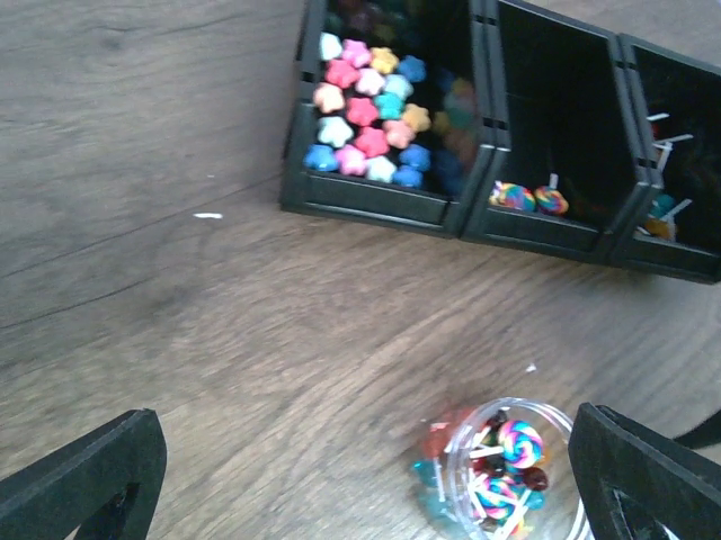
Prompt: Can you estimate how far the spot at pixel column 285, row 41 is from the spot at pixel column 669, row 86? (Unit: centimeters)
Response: 33.5 centimeters

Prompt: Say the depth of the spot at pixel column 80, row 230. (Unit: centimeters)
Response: 25.7 centimeters

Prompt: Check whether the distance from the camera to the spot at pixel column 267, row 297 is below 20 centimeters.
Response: No

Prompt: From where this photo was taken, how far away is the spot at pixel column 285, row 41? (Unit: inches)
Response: 13.7 inches

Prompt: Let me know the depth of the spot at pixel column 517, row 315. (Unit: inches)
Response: 12.9 inches

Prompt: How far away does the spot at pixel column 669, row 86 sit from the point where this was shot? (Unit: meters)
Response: 0.385 meters

